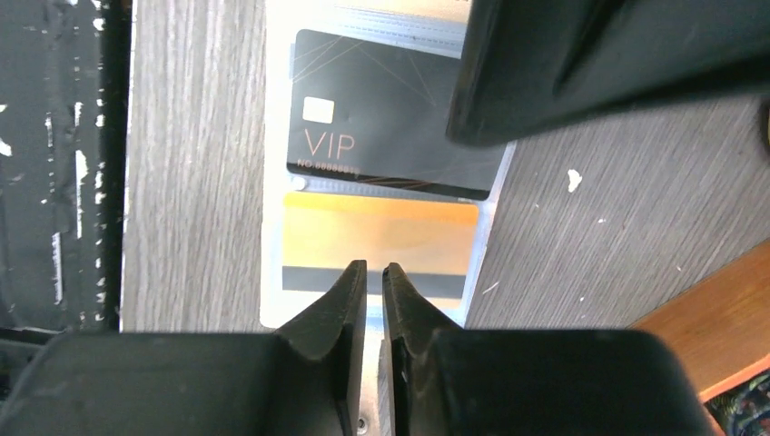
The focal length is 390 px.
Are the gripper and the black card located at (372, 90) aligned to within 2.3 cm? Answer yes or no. No
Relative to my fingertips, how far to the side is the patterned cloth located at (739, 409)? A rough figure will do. Right by 16 cm
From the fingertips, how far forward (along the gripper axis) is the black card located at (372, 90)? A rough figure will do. Roughly 5 cm
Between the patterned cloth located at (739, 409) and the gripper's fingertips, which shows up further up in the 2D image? The gripper's fingertips
